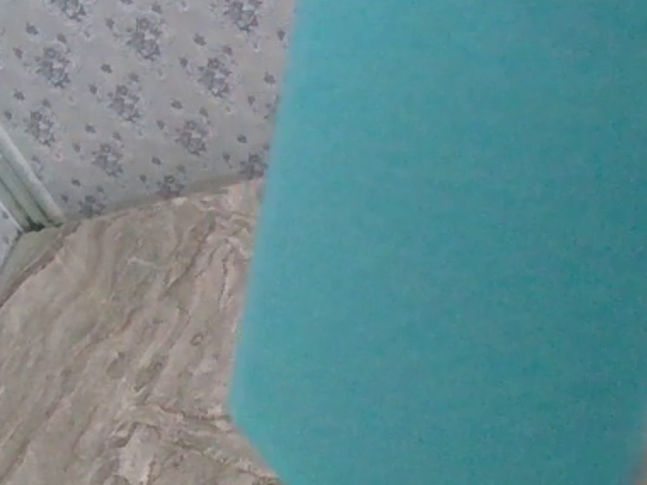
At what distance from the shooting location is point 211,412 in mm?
529

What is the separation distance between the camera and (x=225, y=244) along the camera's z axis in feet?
2.277

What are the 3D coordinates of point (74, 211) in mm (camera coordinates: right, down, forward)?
(-337, -41, 900)

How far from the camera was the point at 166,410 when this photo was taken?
0.545m

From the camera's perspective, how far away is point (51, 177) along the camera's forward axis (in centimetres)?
86.6

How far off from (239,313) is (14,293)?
0.301 metres

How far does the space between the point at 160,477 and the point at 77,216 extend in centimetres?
49.7

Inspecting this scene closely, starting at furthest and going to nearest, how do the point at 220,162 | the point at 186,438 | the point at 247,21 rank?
1. the point at 220,162
2. the point at 247,21
3. the point at 186,438

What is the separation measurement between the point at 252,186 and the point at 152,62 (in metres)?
0.180

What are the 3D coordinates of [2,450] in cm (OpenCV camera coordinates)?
(-27.9, 18.1, 56.4)

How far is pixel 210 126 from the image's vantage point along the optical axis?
81.4 cm

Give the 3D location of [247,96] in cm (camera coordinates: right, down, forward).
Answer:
(-8.8, -16.9, 78.6)

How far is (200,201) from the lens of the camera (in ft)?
2.521

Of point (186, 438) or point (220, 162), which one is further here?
point (220, 162)

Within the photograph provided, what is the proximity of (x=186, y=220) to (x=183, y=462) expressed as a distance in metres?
0.317

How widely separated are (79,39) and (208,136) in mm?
179

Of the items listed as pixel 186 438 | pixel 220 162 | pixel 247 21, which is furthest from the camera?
pixel 220 162

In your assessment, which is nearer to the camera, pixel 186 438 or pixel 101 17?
pixel 186 438

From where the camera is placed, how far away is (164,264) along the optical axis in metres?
0.697

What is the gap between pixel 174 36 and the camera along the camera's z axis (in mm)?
742

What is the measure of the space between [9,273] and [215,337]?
331 millimetres

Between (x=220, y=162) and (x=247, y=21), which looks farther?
(x=220, y=162)

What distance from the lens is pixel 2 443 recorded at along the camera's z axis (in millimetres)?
570
